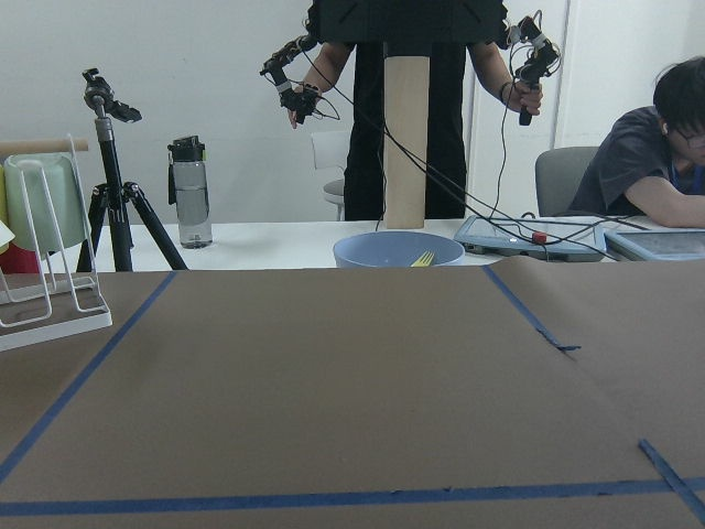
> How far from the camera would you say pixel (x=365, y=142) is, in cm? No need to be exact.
Around 135 centimeters
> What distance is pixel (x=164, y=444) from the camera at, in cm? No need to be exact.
Around 33 centimeters
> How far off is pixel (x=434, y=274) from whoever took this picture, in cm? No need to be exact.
Around 64 centimeters
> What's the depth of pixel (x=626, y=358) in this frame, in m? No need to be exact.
Around 0.44 meters
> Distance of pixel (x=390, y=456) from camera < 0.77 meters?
Yes
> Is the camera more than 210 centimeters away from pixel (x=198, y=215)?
No
